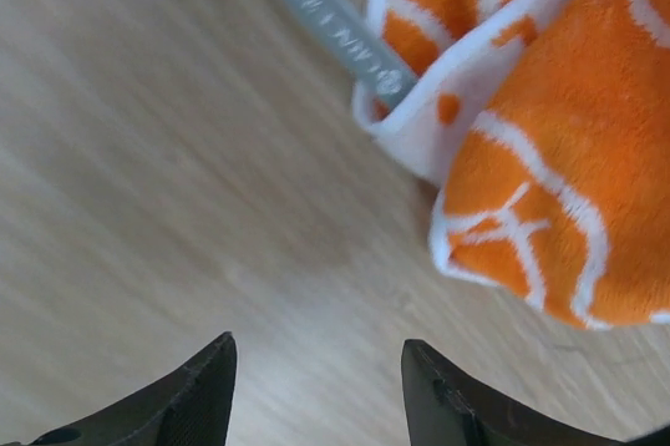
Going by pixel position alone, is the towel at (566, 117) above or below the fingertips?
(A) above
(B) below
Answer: A
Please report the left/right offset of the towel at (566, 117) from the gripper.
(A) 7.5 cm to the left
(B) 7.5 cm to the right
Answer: B
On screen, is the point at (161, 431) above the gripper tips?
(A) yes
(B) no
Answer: B
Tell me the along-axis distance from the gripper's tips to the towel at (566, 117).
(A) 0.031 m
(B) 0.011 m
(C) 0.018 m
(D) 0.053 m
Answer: D
